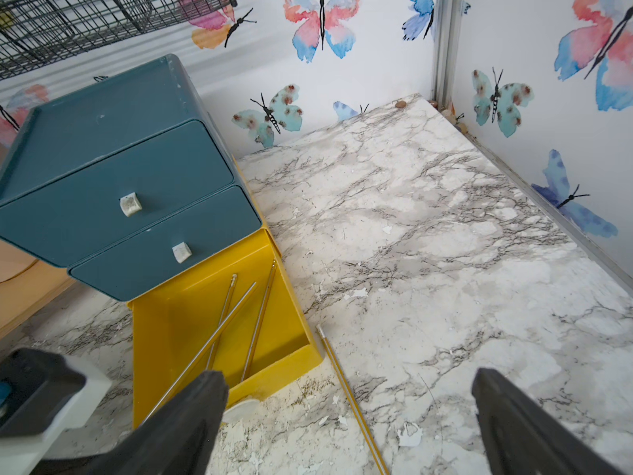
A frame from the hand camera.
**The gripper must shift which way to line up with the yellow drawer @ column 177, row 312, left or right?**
Left.

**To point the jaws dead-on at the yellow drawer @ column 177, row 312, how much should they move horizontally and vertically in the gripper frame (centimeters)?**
Left by 24.1 cm; down by 17.7 cm.

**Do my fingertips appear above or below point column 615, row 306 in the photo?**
Below.

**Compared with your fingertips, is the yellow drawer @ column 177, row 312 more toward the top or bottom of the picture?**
Top.

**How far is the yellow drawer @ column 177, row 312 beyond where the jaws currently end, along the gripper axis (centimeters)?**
Roughly 23.4 cm.

